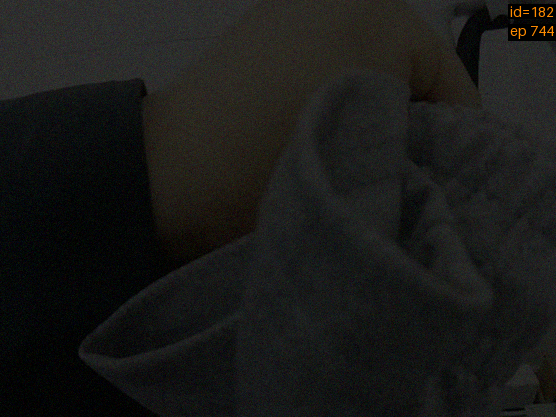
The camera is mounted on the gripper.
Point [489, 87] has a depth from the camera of 1.52 m.
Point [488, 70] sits 1.49 m from the camera.
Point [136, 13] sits 1.63 m from the camera.
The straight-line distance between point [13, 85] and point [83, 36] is 0.39 m.
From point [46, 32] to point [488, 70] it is 1.67 m.
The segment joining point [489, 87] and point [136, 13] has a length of 1.30 m.
